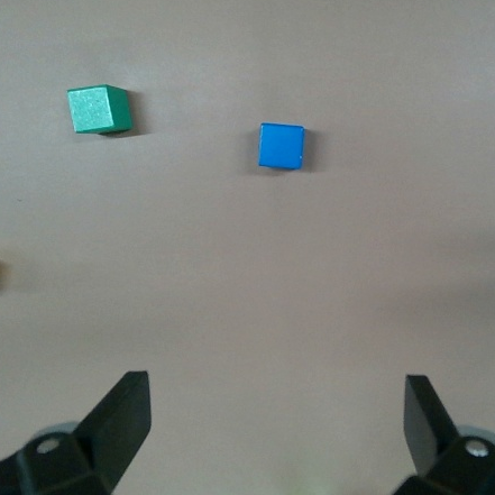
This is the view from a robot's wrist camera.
### How much jaw opening does the green block located at 99,107 require? Reply in plain English.
Maybe 65mm.

### Ignore everything else; how wide is the blue block located at 281,140? Reply in plain English.
Approximately 49mm.

### How far is the blue block located at 281,140 from me, looking through this camera? Reply in plain English.
The depth is 496mm.

